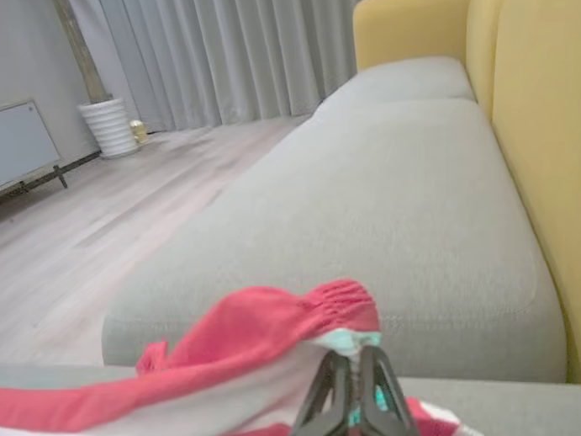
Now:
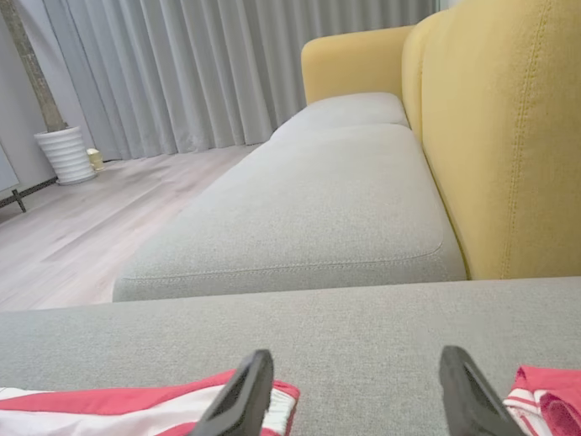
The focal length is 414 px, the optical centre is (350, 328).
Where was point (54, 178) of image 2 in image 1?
[97, 152]
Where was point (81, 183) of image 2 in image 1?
[124, 157]
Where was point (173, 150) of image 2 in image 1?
[217, 121]
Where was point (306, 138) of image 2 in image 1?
[353, 118]
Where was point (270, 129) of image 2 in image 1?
[317, 99]
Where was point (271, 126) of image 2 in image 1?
[318, 96]
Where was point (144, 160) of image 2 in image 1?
[187, 132]
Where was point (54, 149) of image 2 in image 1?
[97, 121]
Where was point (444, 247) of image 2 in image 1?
[539, 302]
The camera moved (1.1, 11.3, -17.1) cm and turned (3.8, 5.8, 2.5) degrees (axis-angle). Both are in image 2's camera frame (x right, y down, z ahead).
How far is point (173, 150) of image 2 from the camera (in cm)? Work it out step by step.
Same point in image 1: (217, 121)
Lens distortion: small
Without the rotation = (217, 121) rotated by (-3.8, -5.8, -2.5) degrees = (165, 154)
Shift in x = 165 − 173 = -8 px, too small to triangulate
Depth by eye ≈ 367.6 cm
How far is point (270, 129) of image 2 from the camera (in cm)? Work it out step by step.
Same point in image 1: (317, 99)
Lens distortion: small
Without the rotation = (317, 99) rotated by (-3.8, -5.8, -2.5) degrees = (267, 133)
Shift in y = 133 − 129 = 4 px, too small to triangulate
Depth by eye ≈ 353.5 cm
